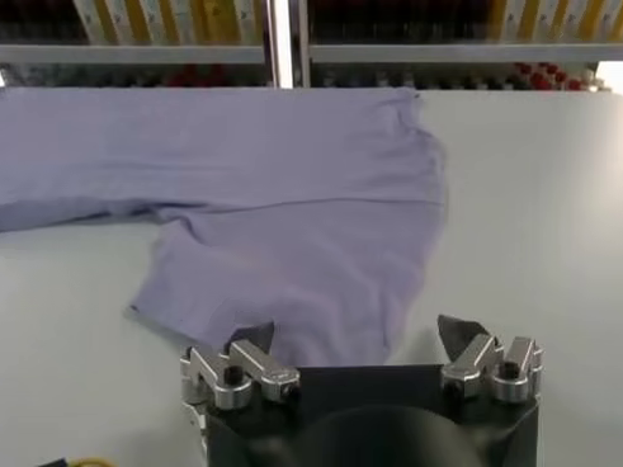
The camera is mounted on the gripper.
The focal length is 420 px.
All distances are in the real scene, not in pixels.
If I drew a straight line from the spot at [108, 151] to the spot at [124, 37], how long would it be? No need to be exact.
0.76 meters

The spot at [541, 72] is how far from the spot at [272, 60]? No need to be exact.
0.77 meters

Along the camera's viewing axis, how much farther is the spot at [541, 72] than the spot at [108, 151]? No need to be exact.
0.71 meters

please estimate depth for the spot at [544, 383]
No need to be exact.
0.21 meters

Along the viewing direction, how far away is the spot at [272, 60]? No need to be exact.
0.94 meters

Does the gap between the lens and the spot at [478, 72] exceed 2 meters? True or false?
False

Is the spot at [51, 119] less than 1 meter out from the lens? True or false?
True

